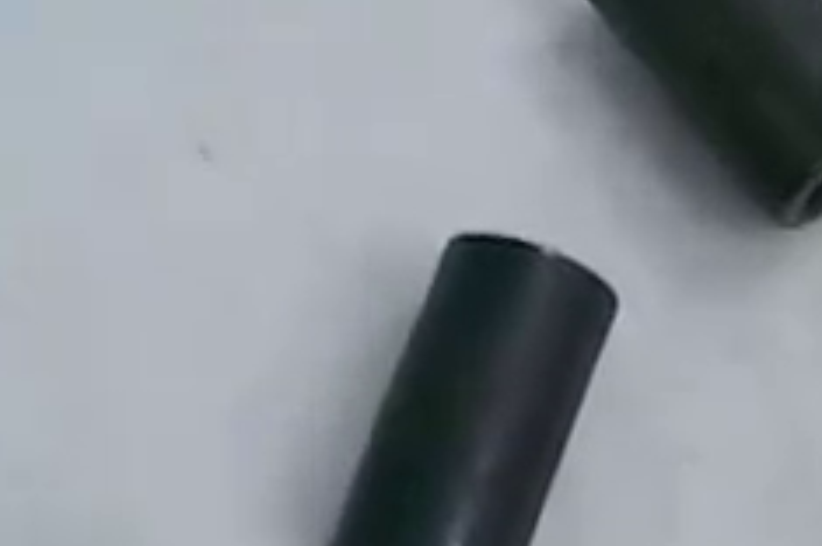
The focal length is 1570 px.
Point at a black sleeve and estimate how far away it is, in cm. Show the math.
Position in the image: (473, 425)
Endpoints: (387, 392), (561, 456)
Size in pixels = sqrt((561 - 387)**2 + (456 - 392)**2) = 185 px
Physical size ~ 1.7 cm
Depth = focal length * physical size / size in pixels = 1570 * 1.7 / 185 = 14.4 cm
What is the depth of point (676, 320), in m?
0.161
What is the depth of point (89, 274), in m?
0.164
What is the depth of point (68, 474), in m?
0.160
